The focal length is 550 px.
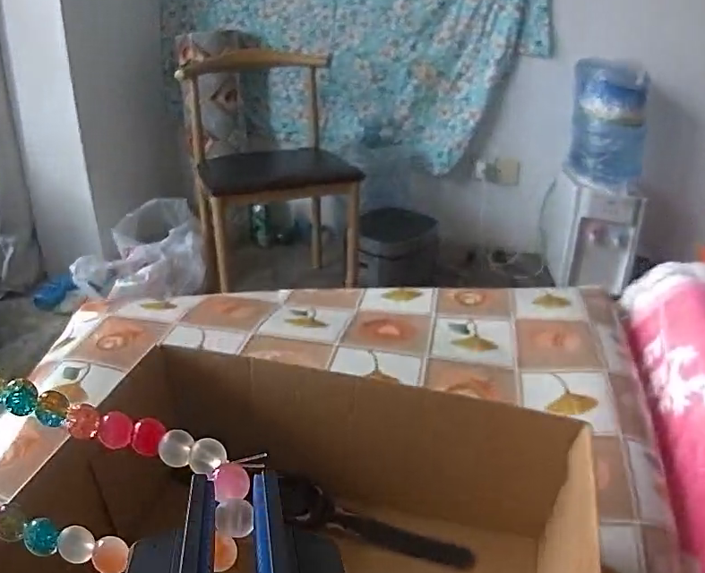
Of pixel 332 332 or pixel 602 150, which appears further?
pixel 602 150

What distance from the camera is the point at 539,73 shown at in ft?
5.489

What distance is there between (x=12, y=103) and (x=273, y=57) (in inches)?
32.73

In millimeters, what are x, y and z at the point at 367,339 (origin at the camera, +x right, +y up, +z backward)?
(17, -57, -598)

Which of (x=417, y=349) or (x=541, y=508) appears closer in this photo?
(x=541, y=508)

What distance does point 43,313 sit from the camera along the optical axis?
152.1 centimetres

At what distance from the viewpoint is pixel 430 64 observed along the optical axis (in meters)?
1.726

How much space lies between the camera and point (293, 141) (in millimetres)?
1927

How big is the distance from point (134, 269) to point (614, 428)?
55.32 inches

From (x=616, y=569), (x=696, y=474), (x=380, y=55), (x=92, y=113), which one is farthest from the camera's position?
(x=380, y=55)

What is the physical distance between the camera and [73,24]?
133.9 cm

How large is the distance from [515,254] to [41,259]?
166.8cm

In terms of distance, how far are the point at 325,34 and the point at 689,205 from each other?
4.594 feet

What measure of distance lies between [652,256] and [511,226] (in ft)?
1.840

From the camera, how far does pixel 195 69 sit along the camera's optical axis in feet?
4.570

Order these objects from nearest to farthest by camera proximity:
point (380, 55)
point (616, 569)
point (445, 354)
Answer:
point (616, 569) < point (445, 354) < point (380, 55)

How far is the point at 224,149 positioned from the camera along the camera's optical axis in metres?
1.785

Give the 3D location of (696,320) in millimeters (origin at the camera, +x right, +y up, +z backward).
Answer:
(407, -23, -554)

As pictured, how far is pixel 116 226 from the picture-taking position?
5.277 feet

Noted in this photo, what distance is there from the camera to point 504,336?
1.984ft

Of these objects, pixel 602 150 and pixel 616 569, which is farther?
pixel 602 150

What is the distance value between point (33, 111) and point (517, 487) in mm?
1681

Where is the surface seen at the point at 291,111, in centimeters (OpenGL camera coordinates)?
(-19.5, 62.2, -187.7)
